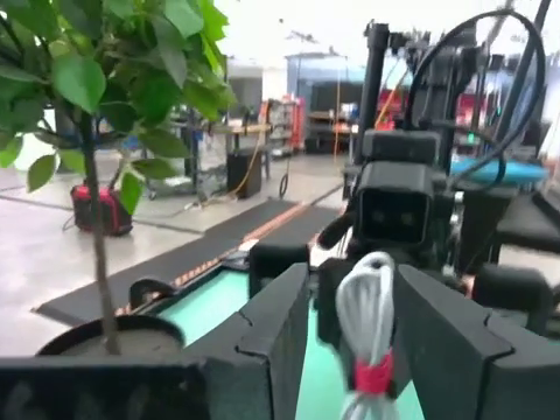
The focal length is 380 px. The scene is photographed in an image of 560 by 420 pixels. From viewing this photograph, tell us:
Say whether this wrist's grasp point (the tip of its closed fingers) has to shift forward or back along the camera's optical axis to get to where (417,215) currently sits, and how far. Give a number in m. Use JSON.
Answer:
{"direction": "forward", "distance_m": 0.124}

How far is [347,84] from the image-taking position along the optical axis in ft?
16.886

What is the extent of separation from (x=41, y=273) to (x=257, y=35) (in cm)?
366.0

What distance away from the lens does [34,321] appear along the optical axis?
7.009 ft

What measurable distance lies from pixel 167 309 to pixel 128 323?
0.665 ft

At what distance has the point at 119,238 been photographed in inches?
129.00

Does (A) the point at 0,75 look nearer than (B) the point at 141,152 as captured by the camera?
Yes

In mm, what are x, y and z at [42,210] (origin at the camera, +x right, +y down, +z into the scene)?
(-2400, 7, 4084)

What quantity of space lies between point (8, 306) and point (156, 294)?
220.7 centimetres

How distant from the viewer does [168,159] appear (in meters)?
0.302

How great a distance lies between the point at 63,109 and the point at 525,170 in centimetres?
95.5

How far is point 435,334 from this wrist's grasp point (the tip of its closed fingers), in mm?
35

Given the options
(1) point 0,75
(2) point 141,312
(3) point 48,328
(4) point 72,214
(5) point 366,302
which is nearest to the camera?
(5) point 366,302

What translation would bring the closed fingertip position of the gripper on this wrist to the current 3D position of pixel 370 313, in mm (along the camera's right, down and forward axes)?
(17, 23, 49)

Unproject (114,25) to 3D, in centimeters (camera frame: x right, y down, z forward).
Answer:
(-10.1, -11.5, 24.5)

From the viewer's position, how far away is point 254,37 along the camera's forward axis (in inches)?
191.68

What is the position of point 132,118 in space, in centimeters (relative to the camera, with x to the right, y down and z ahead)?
(-9.9, -6.2, 26.8)

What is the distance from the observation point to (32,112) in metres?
0.252

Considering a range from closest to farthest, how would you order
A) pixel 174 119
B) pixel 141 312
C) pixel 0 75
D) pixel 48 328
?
pixel 0 75 → pixel 174 119 → pixel 141 312 → pixel 48 328

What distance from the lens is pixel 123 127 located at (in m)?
0.267

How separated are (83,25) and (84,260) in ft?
9.881

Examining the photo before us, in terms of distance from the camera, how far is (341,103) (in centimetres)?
519.2

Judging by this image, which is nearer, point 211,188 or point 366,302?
point 366,302

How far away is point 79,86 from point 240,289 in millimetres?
478

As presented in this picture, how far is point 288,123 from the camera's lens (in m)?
5.213

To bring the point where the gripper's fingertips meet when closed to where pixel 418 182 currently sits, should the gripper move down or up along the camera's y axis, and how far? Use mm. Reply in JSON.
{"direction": "up", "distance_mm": 37}

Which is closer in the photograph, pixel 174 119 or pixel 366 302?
pixel 366 302
